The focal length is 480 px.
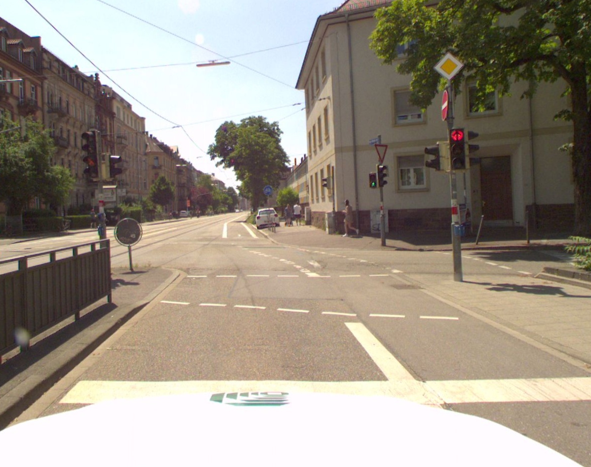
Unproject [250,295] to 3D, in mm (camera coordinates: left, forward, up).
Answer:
(866, 8667, -1093)

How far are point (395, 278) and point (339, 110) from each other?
14287 mm

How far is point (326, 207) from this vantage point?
89.2 feet

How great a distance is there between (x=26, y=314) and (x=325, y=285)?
6.15 meters

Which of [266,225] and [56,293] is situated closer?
[56,293]

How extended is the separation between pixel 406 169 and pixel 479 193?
3208 millimetres

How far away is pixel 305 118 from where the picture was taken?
3523 cm

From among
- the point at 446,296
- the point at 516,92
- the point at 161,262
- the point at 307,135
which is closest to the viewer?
the point at 446,296

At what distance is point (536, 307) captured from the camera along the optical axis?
294 inches

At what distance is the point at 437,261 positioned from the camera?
1310 centimetres

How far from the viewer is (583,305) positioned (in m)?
7.56

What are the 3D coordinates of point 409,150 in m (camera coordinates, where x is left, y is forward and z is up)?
(-5.01, 22.56, 3.76)

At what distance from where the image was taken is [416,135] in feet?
73.6

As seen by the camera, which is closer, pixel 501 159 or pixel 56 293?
pixel 56 293

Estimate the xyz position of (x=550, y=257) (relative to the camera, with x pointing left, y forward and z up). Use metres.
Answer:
(-6.33, 13.13, -0.57)

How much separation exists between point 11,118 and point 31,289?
44916 millimetres

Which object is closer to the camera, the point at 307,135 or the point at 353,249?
the point at 353,249

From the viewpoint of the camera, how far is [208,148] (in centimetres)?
6022

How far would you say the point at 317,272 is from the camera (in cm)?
1175

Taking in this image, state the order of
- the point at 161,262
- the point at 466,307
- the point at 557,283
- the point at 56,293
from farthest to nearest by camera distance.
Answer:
the point at 161,262 > the point at 557,283 > the point at 466,307 > the point at 56,293

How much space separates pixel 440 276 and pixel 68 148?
166ft

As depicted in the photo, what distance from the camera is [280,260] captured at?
13972mm

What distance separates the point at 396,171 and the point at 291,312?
660 inches
